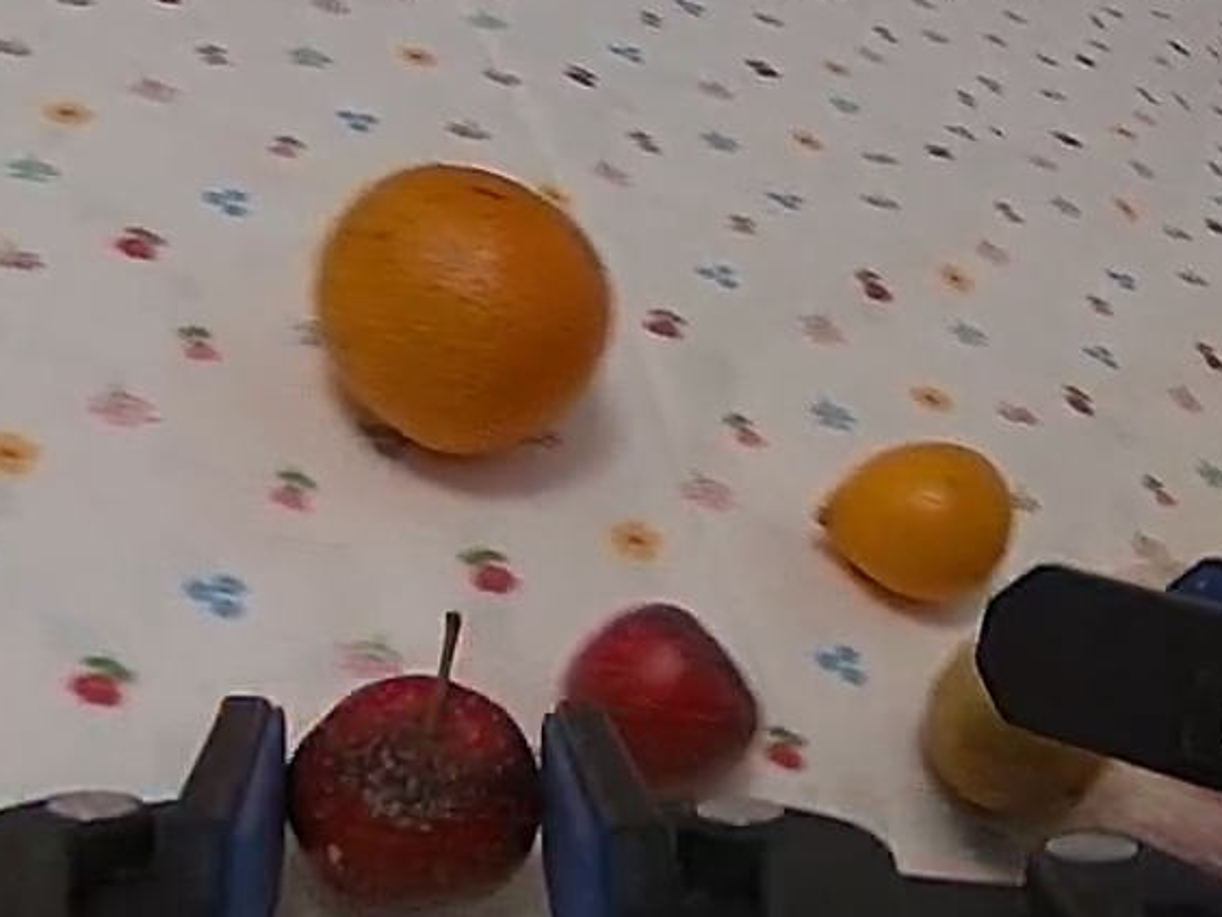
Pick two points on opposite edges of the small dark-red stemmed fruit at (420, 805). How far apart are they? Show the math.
Real span ≈ 2.3 cm
Opposite edges: (355, 692), (474, 898)
Apparent span = √((474 − 355)² + (898 − 692)²) = 238 px
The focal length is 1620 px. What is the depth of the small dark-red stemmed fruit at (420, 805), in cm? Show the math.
Depth = focal length × real span / apparent span = 1620 × 2.3 / 238 = 15.7 cm
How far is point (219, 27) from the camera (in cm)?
31.3
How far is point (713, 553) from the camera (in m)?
0.233
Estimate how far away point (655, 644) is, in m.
0.185
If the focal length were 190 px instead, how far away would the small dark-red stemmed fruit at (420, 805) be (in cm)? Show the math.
Depth = focal length × real span / apparent span = 190 × 2.3 / 238 = 1.8 cm
